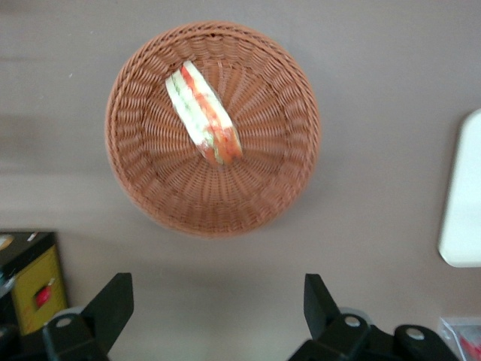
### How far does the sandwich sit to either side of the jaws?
1.2 in left or so.

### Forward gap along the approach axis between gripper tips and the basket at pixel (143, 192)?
About 10.6 in, forward only.

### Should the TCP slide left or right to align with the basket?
Left, no doubt.

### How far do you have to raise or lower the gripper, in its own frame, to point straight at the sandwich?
Target offset 4.1 in up.

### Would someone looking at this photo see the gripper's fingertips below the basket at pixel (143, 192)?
Yes.

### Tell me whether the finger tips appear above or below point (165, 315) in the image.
In the image, the finger tips are above point (165, 315).

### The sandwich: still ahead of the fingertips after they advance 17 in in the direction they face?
No.

